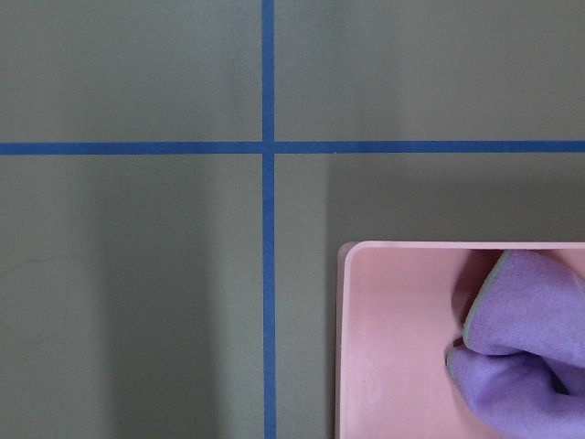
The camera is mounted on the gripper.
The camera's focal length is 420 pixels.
What's the camera's distance to point [425, 414]? 0.363m
How far is point [209, 146] from where the picture was taken? 0.353m
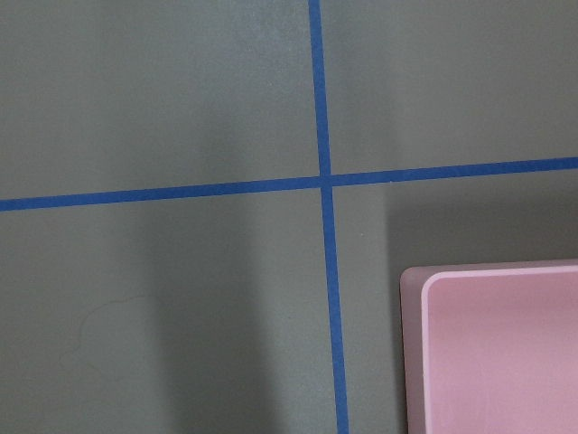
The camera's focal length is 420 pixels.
What's the camera's distance to point [350, 259]? 0.365m
How far is point [330, 388] from where the picture was taken? 0.366m
